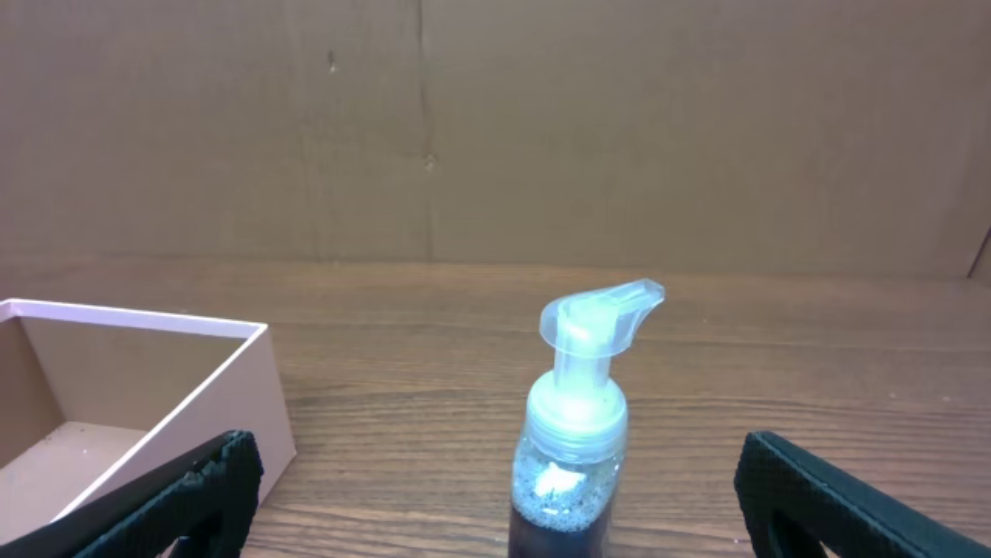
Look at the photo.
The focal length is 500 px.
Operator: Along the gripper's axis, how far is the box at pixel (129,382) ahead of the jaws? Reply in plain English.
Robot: In the gripper's forward direction, the gap from the tips to the box at pixel (129,382) measures 21.0 cm.
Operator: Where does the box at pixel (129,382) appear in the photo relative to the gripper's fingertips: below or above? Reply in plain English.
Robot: The box at pixel (129,382) appears above the gripper's fingertips in the photo.
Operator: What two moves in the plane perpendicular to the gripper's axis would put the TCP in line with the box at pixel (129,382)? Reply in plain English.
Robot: In the end effector's frame, pointing the fingers straight at the box at pixel (129,382) calls for a shift of 25.2 cm to the left and 13.8 cm down.
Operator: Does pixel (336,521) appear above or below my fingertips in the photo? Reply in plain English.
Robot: Pixel (336,521) appears below the fingertips in the photo.
